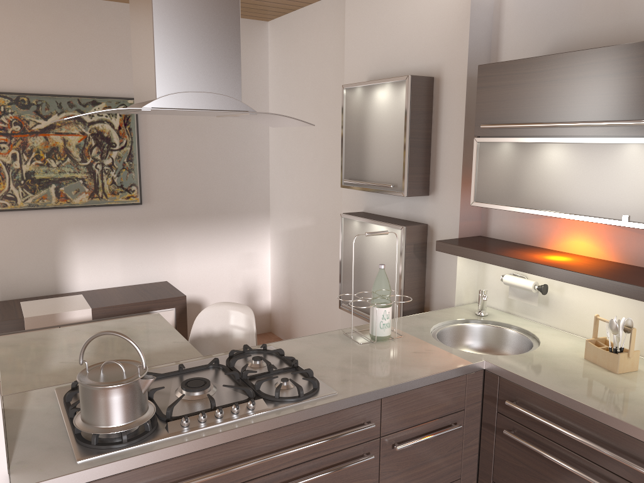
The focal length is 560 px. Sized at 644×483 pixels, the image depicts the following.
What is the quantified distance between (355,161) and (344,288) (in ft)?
2.53

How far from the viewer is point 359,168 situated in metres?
3.16

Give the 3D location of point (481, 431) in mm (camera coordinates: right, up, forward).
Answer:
(622, -743, 2177)

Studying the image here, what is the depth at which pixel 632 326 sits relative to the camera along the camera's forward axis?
201cm

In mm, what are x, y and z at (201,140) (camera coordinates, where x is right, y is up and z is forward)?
(-972, 815, 4501)

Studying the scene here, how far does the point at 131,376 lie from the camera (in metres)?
1.54

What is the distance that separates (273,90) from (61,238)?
2031 mm

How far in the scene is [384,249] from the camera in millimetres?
3026

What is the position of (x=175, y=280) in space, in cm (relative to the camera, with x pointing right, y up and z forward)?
(-120, -32, 457)

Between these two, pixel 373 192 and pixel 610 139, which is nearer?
pixel 610 139

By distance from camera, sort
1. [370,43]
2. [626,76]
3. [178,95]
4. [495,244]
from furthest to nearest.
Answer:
1. [370,43]
2. [495,244]
3. [626,76]
4. [178,95]

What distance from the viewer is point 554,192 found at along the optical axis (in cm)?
210

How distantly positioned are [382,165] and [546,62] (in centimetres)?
107

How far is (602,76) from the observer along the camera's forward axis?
6.21 feet

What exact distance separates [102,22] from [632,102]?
3558mm

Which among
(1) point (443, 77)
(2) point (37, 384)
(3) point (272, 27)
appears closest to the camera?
(2) point (37, 384)

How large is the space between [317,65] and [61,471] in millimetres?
3277

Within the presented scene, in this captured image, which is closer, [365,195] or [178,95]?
[178,95]

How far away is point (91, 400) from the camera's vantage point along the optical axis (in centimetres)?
149

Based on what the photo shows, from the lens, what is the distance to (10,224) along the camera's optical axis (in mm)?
3889

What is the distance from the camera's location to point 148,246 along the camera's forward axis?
174 inches

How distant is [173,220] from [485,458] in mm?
3119

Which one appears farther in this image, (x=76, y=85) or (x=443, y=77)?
(x=76, y=85)
